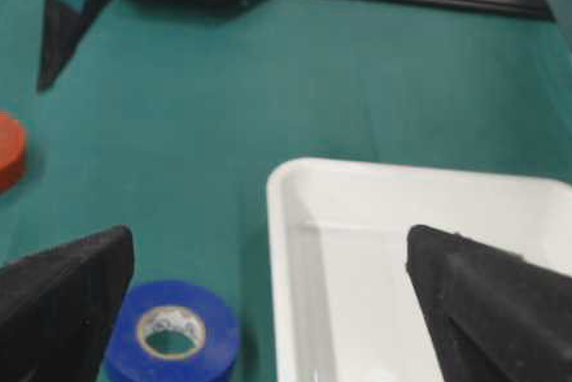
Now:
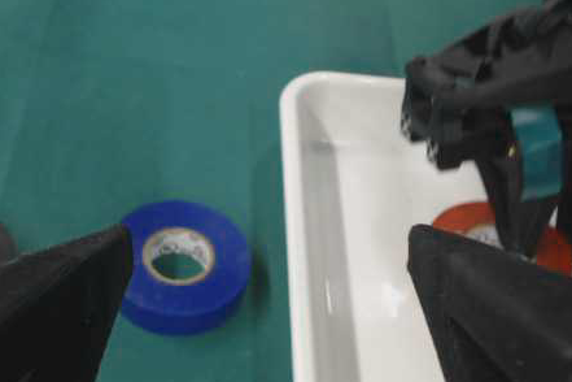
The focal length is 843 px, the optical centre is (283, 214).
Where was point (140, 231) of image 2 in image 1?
[136, 311]
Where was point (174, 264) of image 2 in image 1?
[166, 341]
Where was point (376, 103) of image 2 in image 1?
[358, 186]
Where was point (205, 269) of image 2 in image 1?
[196, 345]
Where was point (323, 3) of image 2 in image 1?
[308, 96]
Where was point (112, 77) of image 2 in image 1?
[108, 166]
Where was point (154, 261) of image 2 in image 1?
[148, 338]
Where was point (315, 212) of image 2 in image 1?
[302, 290]
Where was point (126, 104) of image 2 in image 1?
[121, 191]
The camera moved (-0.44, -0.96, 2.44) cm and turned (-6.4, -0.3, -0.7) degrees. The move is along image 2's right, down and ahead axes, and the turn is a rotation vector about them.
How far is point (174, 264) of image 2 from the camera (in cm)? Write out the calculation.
In image 1: (166, 341)
Lens distortion: small
Corrected for the turn = (166, 341) rotated by (6.4, 0.3, 0.7) degrees = (171, 244)
Parallax in y = 244 - 264 = -20 px
Pixels from centre = 244 - 214 = 30 px
Depth = (focal length · move down - pixels from centre · move ahead) / parallax = (843 · (-0.96) - 30 · 2.44) / (-20) = (-809.28 - 73.2) / (-20) = -882.48 / (-20) = 44.1 cm
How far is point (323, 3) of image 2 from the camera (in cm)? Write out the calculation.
In image 1: (308, 96)
Lens distortion: small
Corrected for the turn = (308, 96) rotated by (6.4, 0.3, 0.7) degrees = (315, -2)
Parallax in x = 315 - 323 = -8 px, too small to triangulate
Estimated depth ≈ 62.1 cm
